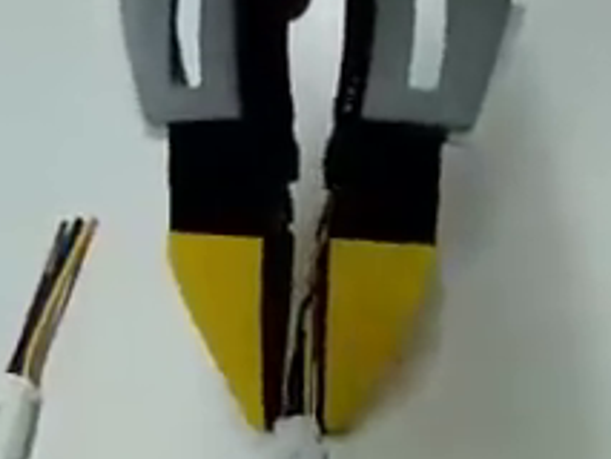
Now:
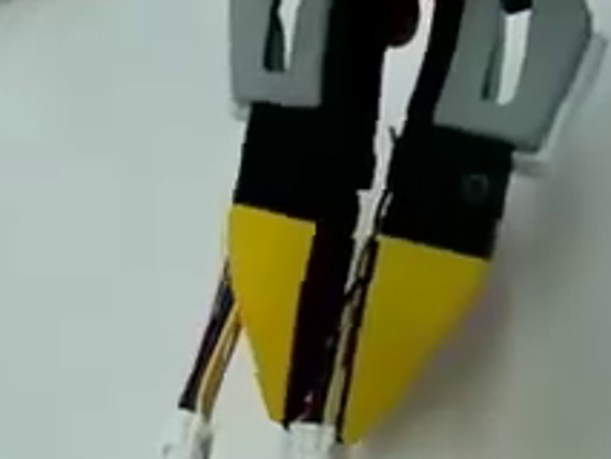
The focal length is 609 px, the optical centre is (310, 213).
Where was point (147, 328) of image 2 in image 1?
[2, 309]
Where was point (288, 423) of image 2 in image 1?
moved
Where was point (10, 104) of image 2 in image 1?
out of view
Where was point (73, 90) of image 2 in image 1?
out of view
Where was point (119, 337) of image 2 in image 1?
out of view
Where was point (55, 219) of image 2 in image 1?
out of view
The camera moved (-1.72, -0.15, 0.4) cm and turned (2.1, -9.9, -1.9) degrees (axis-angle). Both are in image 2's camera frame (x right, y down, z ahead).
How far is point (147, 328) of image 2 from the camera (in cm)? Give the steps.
In image 1: (2, 309)
Lens distortion: too large to triangulate
Depth by eye ≈ 19.1 cm
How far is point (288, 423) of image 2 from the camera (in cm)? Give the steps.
In image 1: it moved, so can't triangulate
Depth by eye ≈ 13.3 cm
